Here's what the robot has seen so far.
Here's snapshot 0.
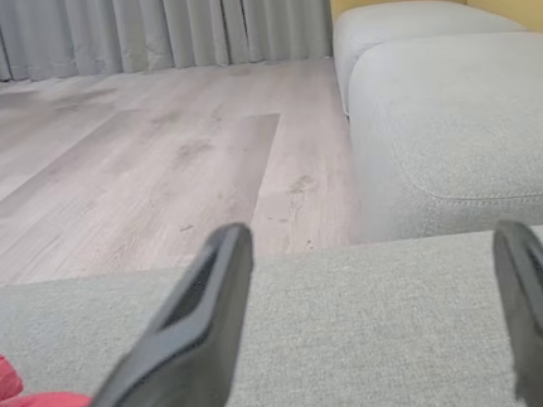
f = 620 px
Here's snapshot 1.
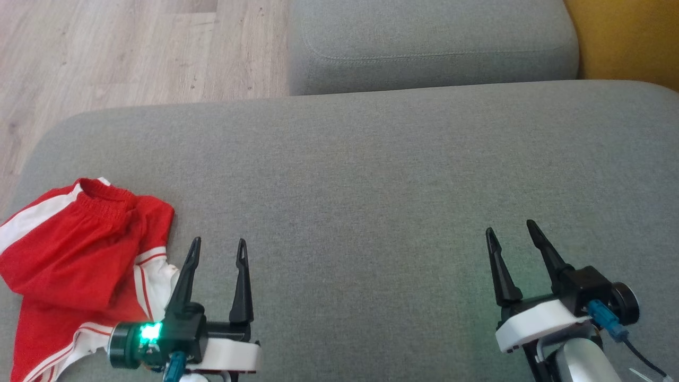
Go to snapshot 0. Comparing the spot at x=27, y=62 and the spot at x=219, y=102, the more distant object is the spot at x=27, y=62.
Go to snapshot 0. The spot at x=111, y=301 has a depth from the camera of seventeen inches.
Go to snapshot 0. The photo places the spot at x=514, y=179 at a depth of twenty-five inches.
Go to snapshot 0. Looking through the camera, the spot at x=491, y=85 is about thirty-six inches away.
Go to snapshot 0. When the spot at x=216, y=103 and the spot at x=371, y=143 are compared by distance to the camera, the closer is the spot at x=371, y=143.
